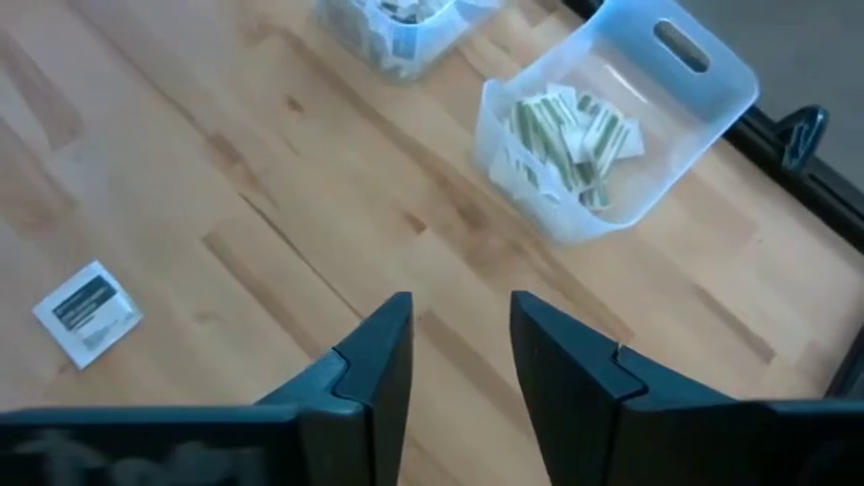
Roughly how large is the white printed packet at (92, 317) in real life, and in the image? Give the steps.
Actual size ≈ 5.7 cm
Opposite edges: (63, 282), (113, 343)
Apparent size = √((113 − 63)² + (343 − 282)²) = 79 px
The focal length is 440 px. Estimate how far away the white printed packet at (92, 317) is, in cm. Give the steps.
Distance = focal length × actual size ÷ apparent size = 440 × 5.7 ÷ 79 = 31.7 cm
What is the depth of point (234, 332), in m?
0.309
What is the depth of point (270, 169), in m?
0.348
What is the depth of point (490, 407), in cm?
31.6
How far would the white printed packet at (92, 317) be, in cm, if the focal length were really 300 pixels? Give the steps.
Distance = focal length × actual size ÷ apparent size = 300 × 5.7 ÷ 79 = 21.6 cm
